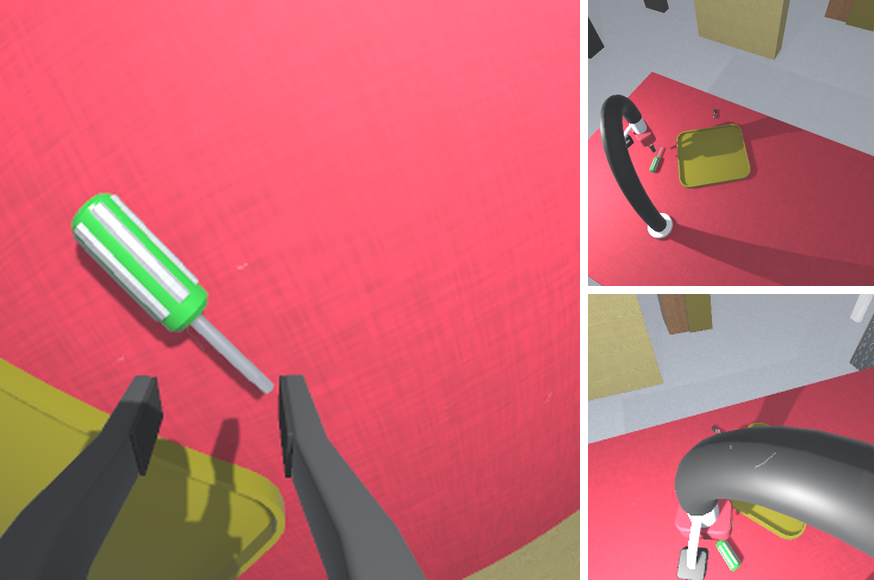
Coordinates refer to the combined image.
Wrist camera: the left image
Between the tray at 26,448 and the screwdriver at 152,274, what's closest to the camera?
The screwdriver
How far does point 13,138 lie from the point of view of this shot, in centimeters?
13.5 centimeters
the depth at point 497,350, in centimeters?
20.0 centimeters
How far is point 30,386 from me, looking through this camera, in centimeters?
16.7 centimeters
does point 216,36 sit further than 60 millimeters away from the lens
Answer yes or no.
Yes
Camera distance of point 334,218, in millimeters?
166 millimeters
